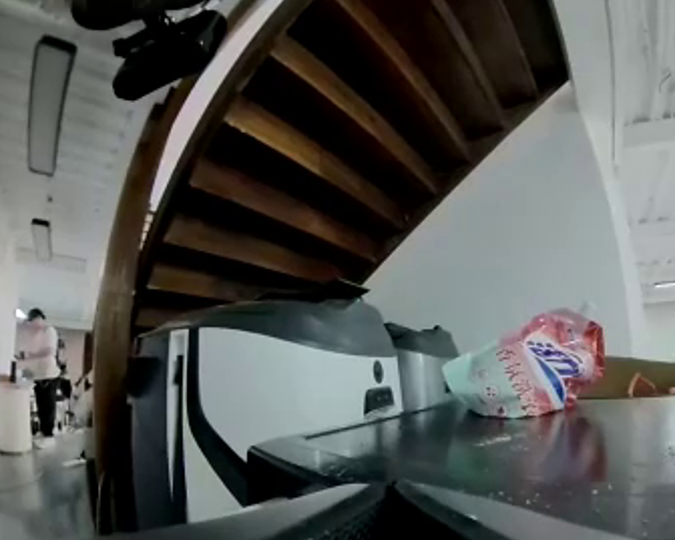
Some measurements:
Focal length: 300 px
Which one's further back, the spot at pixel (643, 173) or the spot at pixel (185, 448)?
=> The spot at pixel (643, 173).
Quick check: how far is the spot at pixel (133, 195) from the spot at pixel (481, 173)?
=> ~1.99 m.
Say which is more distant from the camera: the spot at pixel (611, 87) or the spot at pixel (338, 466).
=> The spot at pixel (611, 87).
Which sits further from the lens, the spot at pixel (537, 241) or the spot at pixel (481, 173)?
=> The spot at pixel (481, 173).
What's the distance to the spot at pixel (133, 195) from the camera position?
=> ~1.56 m.
